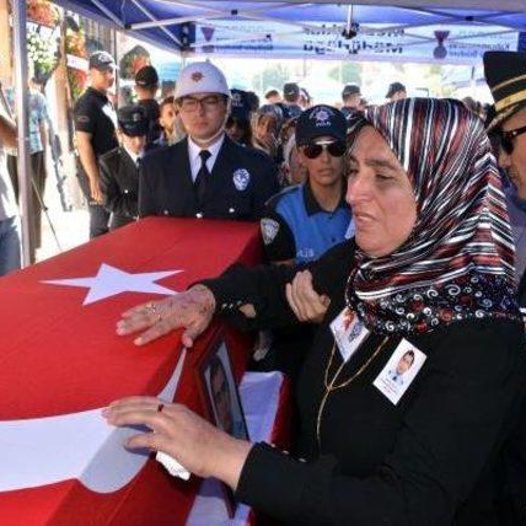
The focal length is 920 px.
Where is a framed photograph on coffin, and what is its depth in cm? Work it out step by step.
Location: (223, 400)
Endpoints: (215, 343), (232, 515)
Apparent span = √((232 − 215)² + (515 − 343)²) = 173 px
True span ≈ 30.3 cm
Depth = focal length × true span ÷ apparent span = 920 × 30.3 ÷ 173 = 161.1 cm
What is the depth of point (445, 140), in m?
1.391
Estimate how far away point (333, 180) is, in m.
2.413
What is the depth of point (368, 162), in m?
1.437
